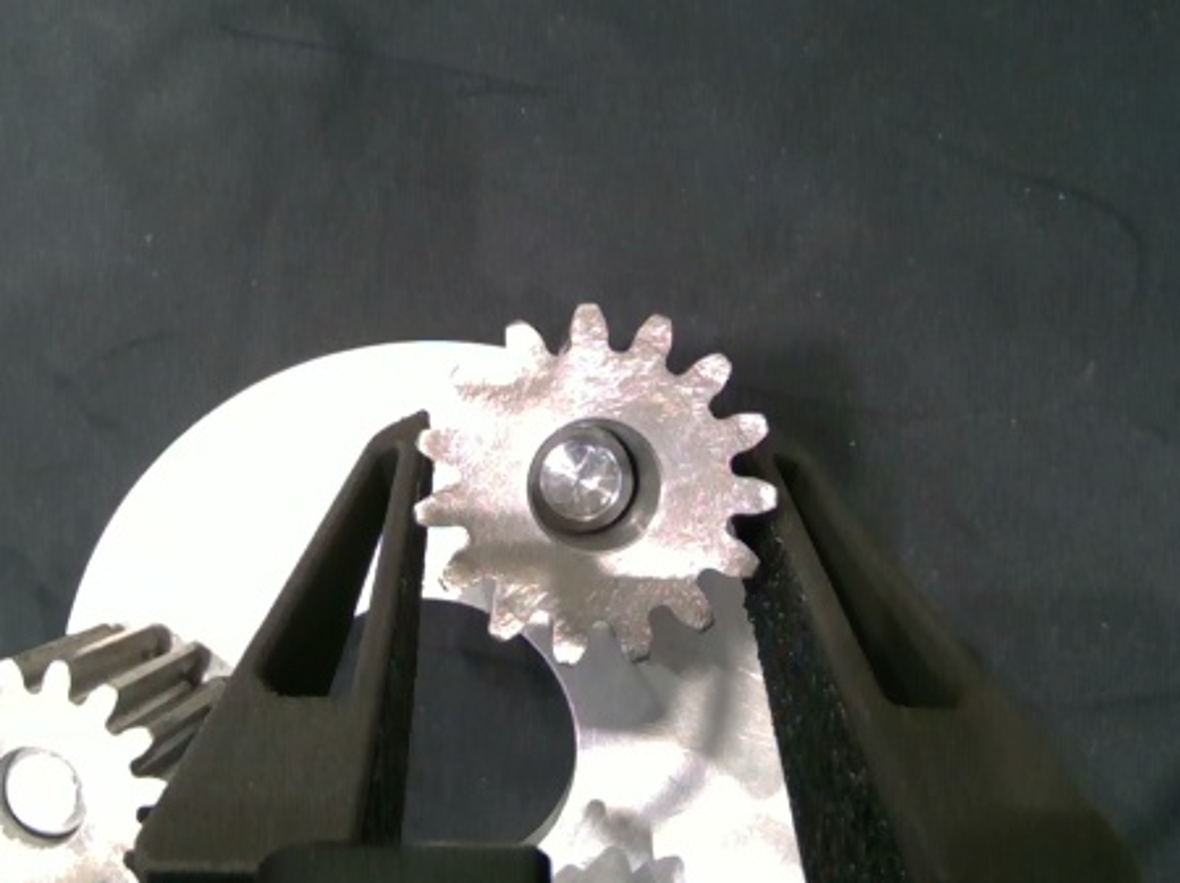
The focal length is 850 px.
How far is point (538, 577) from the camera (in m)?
0.10
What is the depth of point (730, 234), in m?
0.15
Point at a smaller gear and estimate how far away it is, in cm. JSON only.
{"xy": [61, 750], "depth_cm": 13.0}
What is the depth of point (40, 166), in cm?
16.2
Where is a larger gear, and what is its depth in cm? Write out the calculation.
Location: (578, 446)
Edge pixels: (493, 590), (724, 359)
Size in the image = sqrt((724 - 493)^2 + (590 - 359)^2) = 327 px
True size ≈ 3.8 cm
Depth = focal length * true size / size in the image = 850 * 3.8 / 327 = 9.9 cm
